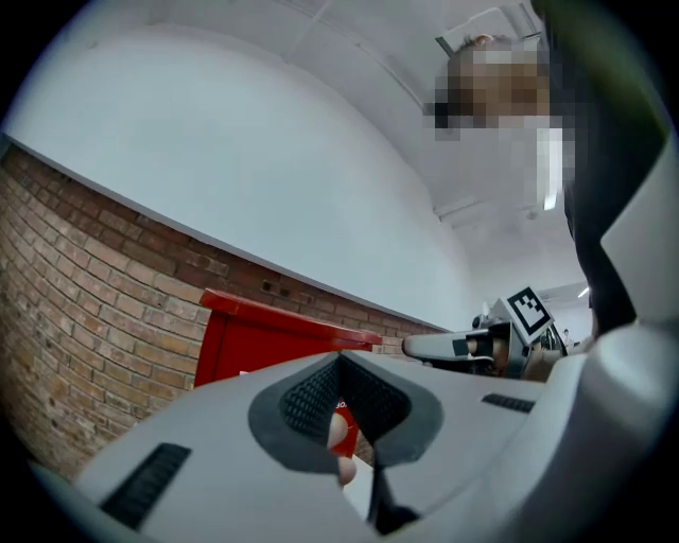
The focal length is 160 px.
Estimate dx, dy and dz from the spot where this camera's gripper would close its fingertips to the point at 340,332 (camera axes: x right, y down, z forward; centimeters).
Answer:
(-0.7, 6.2, 18.2)

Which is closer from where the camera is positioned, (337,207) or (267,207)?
(267,207)

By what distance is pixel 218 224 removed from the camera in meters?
0.400

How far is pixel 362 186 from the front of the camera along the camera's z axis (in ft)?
2.892

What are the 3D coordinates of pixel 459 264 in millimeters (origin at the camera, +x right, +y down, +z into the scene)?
(1862, -109, 2136)

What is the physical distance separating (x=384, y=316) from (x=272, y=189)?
0.927m

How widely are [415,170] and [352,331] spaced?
6.899 feet

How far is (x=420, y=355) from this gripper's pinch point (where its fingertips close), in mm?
113

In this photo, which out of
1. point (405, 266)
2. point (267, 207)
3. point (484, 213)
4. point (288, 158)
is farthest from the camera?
point (484, 213)

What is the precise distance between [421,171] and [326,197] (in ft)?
5.541

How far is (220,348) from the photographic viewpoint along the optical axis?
175 millimetres

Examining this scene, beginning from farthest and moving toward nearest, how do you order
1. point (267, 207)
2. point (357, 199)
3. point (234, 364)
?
1. point (357, 199)
2. point (267, 207)
3. point (234, 364)

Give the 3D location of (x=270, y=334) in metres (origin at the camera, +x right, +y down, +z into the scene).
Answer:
(-0.104, 0.094, 0.219)

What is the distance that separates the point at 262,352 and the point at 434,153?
2218mm

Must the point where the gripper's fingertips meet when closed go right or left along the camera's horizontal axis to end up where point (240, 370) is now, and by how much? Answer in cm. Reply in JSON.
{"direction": "left", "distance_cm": 14.6}

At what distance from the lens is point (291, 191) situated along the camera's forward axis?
57.7cm

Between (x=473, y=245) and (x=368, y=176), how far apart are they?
2939 mm

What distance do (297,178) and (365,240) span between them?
429mm

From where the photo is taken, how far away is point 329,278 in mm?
616

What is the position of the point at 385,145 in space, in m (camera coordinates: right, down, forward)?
(0.448, -1.227, 1.290)

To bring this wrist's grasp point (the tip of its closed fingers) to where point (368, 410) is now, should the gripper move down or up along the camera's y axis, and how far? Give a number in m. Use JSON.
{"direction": "down", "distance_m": 0.028}

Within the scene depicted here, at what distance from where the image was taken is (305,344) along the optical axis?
0.248 m

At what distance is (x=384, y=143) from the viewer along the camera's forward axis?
1293mm

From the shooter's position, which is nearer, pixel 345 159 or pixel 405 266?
pixel 345 159

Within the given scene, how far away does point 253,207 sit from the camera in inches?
18.75

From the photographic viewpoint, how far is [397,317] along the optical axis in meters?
1.079

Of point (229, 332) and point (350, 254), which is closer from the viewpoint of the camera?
point (229, 332)
